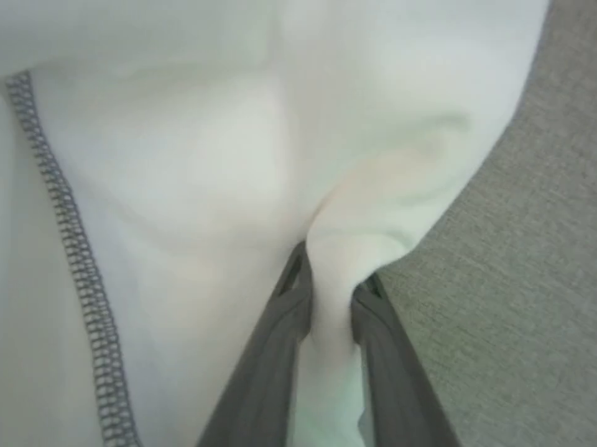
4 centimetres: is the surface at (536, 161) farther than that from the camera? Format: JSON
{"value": true}
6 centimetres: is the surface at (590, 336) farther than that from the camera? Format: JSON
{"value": true}
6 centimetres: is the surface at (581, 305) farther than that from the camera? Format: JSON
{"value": true}
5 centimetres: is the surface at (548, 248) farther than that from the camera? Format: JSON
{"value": true}
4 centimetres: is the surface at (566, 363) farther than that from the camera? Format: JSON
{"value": true}
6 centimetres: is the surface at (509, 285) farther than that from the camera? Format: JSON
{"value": true}
